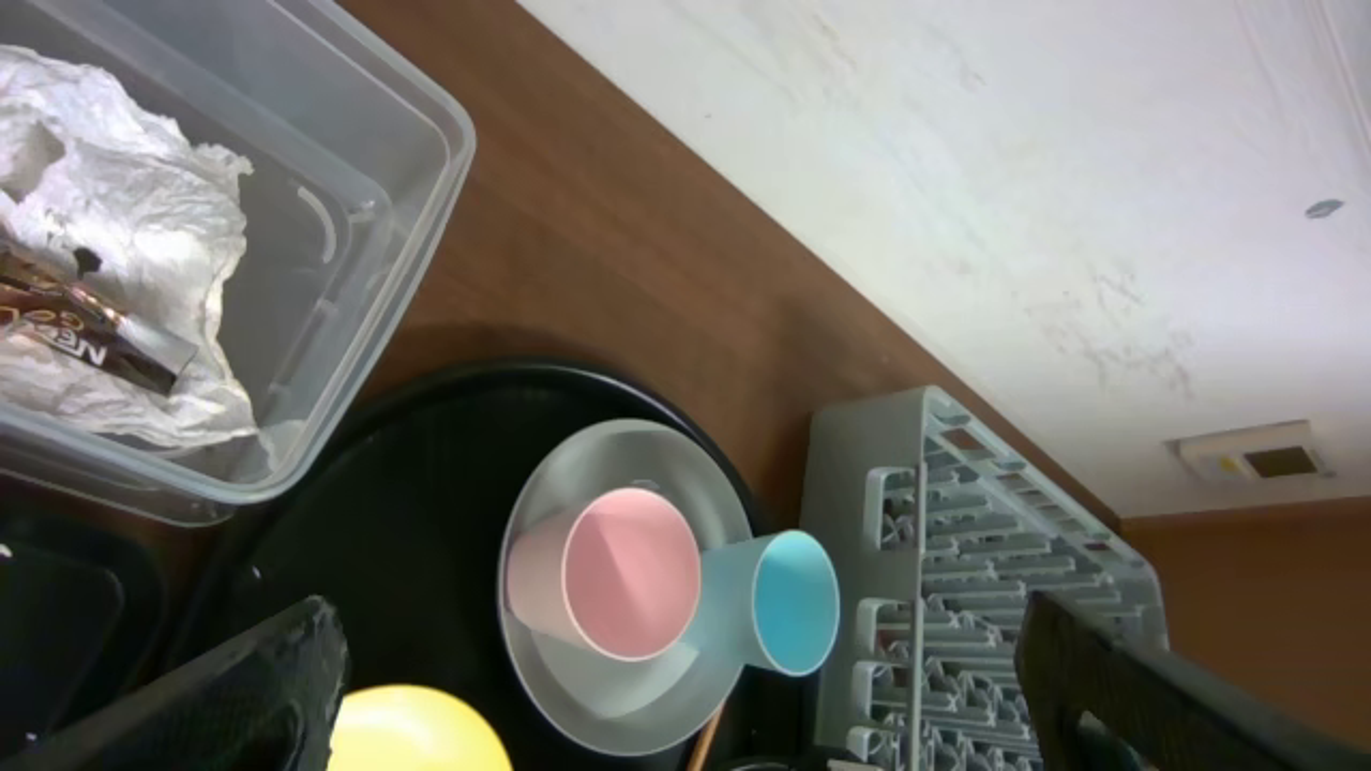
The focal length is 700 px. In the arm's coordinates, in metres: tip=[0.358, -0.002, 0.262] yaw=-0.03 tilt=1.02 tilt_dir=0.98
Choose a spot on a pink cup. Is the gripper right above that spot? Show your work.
Pink cup: pixel (603, 577)
Where the gripper would land: (257, 634)
Error right in the picture ~ 0.129 m
Error up in the picture ~ 0.028 m
Picture right, in the arm's axes = (cos(yaw), sin(yaw)) = (cos(-0.03), sin(-0.03)) = (1.000, -0.030)
Picture up, in the arm's axes = (-sin(yaw), cos(yaw)) = (0.030, 1.000)
Move = error right * picture right + error up * picture up = 0.129 * (1.000, -0.030) + 0.028 * (0.030, 1.000) = (0.130, 0.024) m
New position = tip + move = (0.358, -0.002) + (0.130, 0.024) = (0.488, 0.022) m
Distance to move = sqrt(0.130**2 + 0.024**2) = 0.132 m
Lined up (within 0.02 m)? 0.132 >= 0.02, so no
